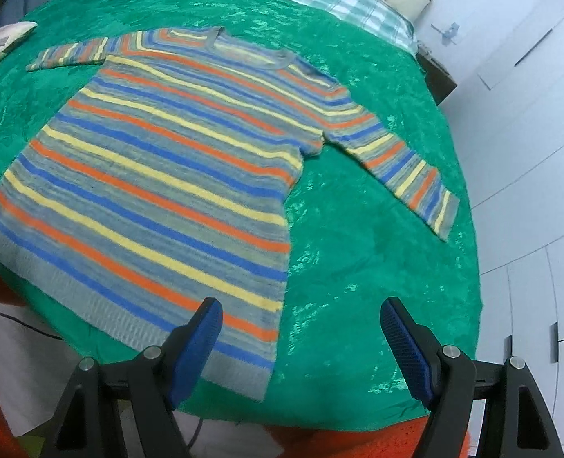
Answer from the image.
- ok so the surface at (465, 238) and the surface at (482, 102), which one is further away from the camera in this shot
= surface at (482, 102)
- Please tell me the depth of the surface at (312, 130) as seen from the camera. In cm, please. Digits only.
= 33.6
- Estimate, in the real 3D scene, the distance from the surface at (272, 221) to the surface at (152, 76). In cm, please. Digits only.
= 29.7
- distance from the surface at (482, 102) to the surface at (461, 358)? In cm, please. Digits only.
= 182.6
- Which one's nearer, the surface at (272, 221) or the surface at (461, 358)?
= surface at (461, 358)
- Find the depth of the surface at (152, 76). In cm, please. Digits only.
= 29.5
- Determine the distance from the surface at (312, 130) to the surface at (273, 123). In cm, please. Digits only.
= 5.6
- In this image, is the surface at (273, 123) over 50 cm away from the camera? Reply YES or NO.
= NO.
